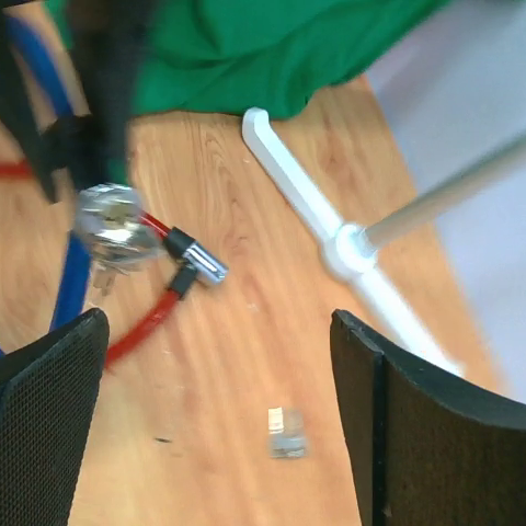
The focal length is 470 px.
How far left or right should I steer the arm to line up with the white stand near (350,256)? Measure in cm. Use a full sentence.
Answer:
The lateral shift required before the jaws line up with the white stand near (350,256) is 11.8cm right.
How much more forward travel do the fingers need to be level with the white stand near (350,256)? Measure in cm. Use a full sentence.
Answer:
The gripper's remaining advance to be level with the white stand near (350,256) is 23.0cm.
